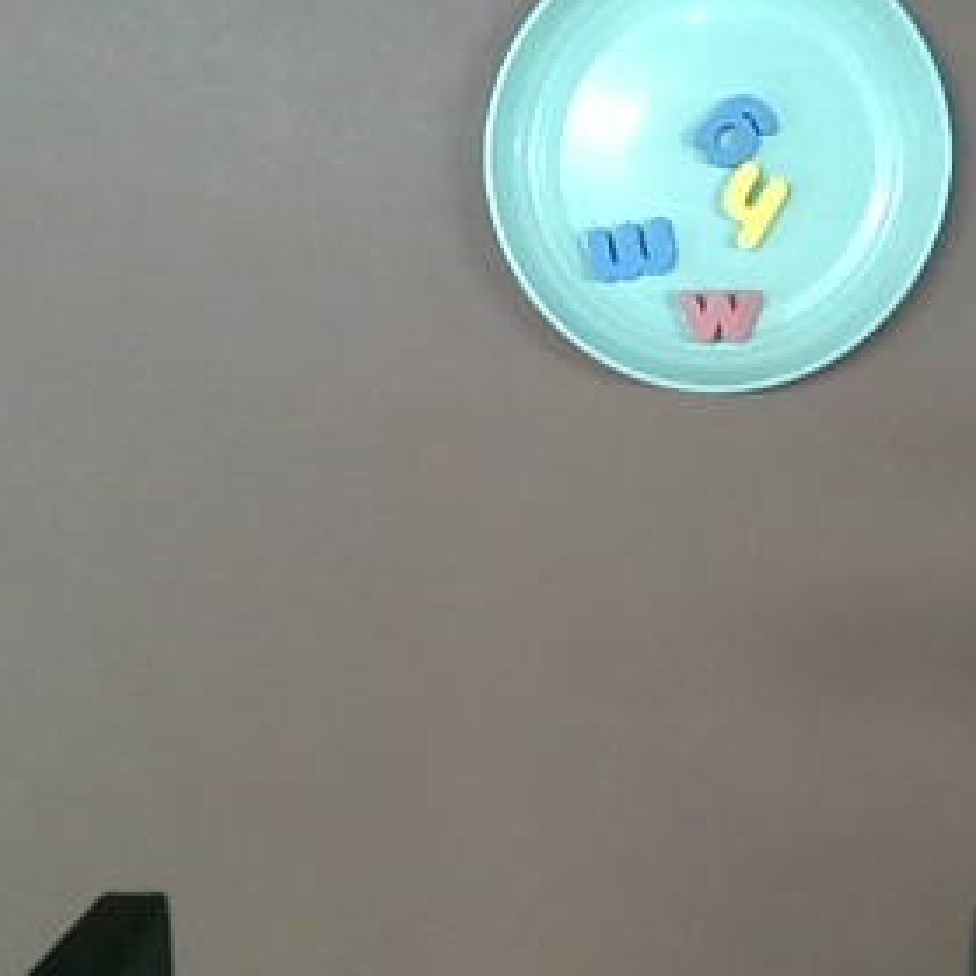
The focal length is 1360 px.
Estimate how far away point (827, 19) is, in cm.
58.2
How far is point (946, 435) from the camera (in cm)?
62.3
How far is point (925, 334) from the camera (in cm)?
61.5
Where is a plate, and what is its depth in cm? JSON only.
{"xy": [715, 113], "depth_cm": 59.3}
